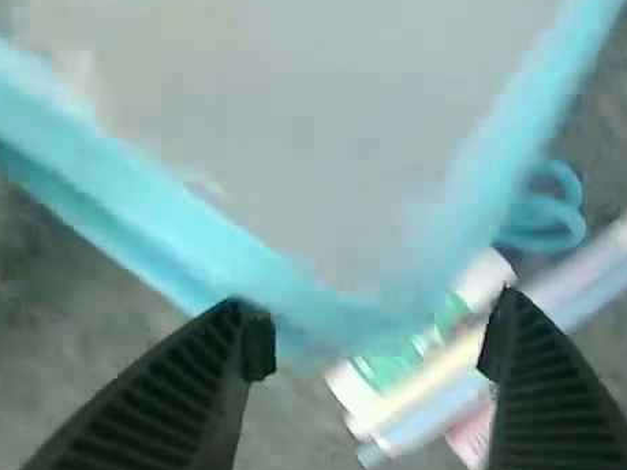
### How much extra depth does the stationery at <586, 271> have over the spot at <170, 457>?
Roughly 15.8 centimetres farther from the camera.

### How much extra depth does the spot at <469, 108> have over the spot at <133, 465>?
Roughly 14.3 centimetres farther from the camera.

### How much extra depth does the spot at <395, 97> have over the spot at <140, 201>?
Roughly 8.4 centimetres farther from the camera.

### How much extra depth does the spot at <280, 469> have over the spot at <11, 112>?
Roughly 11.9 centimetres farther from the camera.

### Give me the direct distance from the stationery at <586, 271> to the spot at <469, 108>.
8.2 centimetres or so.

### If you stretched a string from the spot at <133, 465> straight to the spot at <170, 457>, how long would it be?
Looks like 0.5 centimetres.

